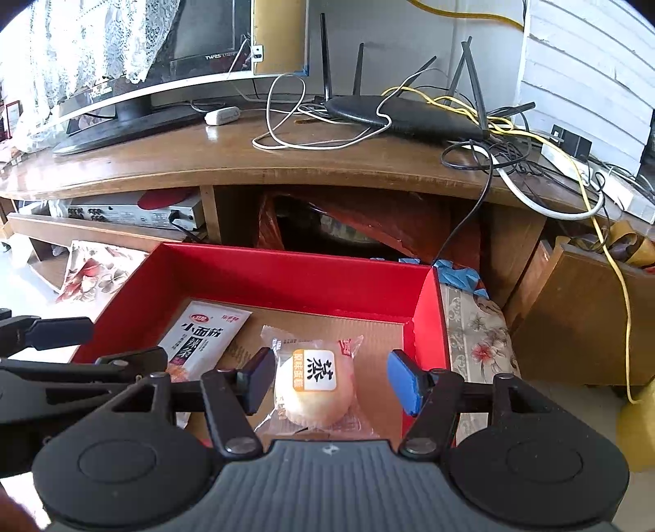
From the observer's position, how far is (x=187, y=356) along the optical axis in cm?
24.1

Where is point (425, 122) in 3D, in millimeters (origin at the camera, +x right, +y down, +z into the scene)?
(125, -212, 345)

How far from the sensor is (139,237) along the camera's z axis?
0.329 metres

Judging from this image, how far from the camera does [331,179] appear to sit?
0.915ft

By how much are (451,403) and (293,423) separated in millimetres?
160

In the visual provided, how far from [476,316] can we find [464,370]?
70mm

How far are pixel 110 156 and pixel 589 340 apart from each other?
76.7 cm

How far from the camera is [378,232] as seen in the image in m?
0.376

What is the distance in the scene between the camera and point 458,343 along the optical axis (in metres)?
0.281

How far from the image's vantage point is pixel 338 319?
0.999 feet

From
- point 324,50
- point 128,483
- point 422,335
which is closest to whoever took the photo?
point 128,483

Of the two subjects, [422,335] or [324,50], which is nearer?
[422,335]

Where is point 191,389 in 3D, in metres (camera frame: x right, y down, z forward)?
(-0.042, 0.032, 0.083)

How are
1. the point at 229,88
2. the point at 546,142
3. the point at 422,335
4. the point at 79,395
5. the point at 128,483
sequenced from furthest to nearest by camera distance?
the point at 229,88 → the point at 546,142 → the point at 422,335 → the point at 79,395 → the point at 128,483

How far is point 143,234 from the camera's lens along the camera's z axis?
329 millimetres

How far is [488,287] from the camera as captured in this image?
0.448 metres

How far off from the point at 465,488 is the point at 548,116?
0.683 m

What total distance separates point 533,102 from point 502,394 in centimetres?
58.9

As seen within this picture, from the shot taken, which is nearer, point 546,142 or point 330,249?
point 546,142

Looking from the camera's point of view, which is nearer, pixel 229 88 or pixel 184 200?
pixel 184 200

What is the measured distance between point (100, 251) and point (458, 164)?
49.3 cm

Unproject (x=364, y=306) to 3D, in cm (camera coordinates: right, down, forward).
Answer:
(3.3, 2.1, 30.0)

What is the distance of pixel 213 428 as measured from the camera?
2.42 inches
